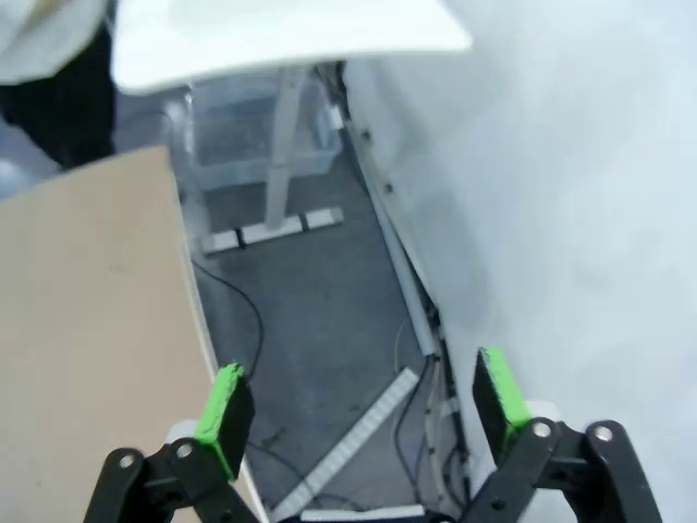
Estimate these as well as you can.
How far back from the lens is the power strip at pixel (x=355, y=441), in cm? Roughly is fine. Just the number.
117

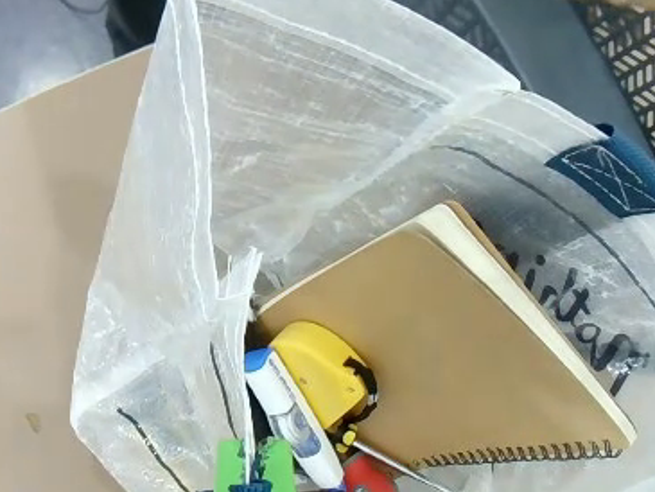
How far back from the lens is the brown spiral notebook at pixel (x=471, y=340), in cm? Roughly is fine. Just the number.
23

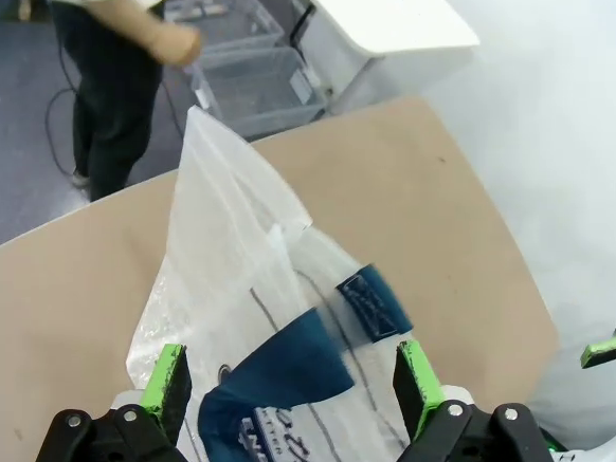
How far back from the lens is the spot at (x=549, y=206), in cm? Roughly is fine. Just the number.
114

